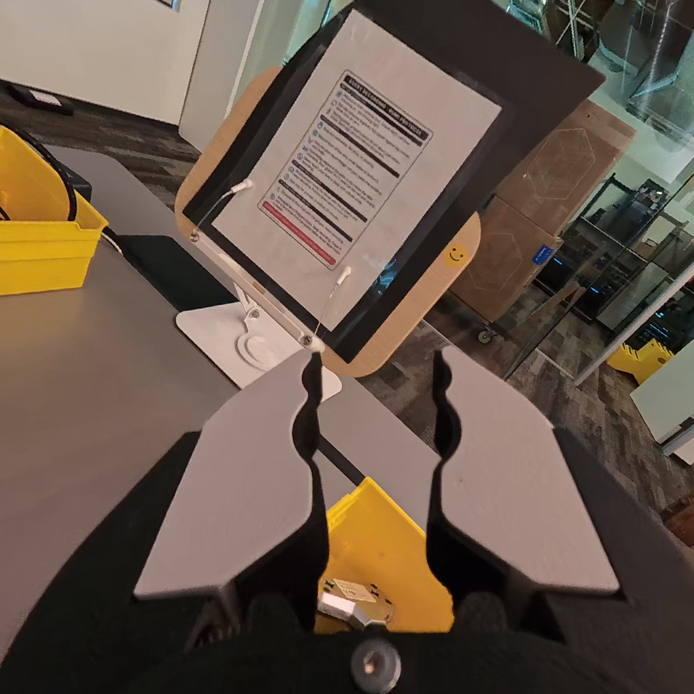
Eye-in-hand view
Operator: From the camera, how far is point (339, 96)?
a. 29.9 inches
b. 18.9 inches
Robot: b
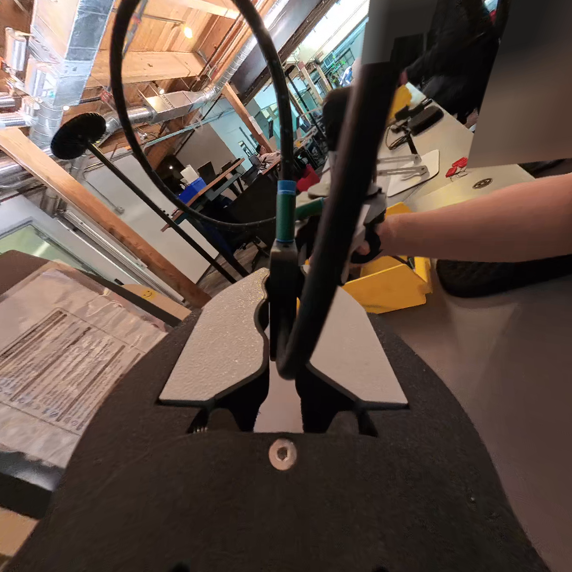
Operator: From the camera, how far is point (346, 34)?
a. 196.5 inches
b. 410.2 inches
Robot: a
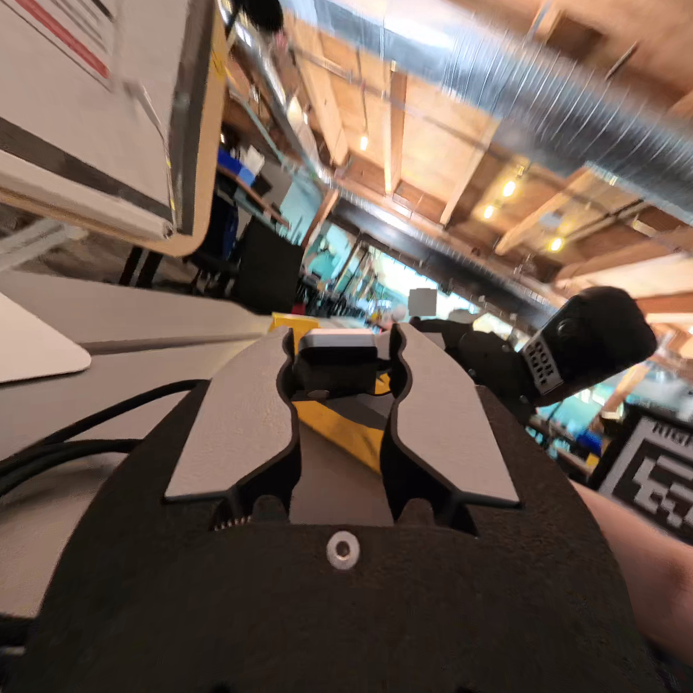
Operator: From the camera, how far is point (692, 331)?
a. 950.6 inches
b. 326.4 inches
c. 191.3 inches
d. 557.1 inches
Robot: c
